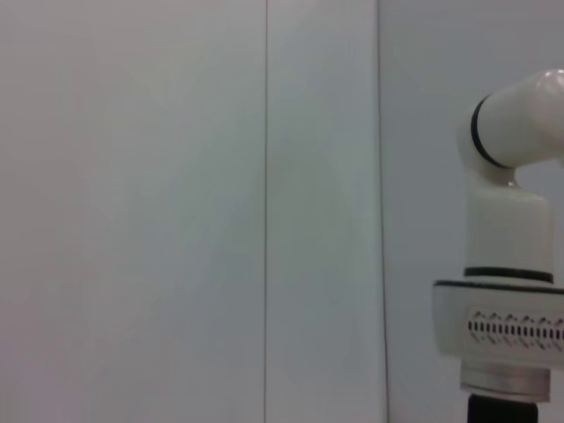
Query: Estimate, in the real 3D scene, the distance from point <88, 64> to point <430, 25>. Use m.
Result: Close to 0.757 m.
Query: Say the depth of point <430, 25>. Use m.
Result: It's about 1.061 m away.
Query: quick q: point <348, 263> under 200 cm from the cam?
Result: yes
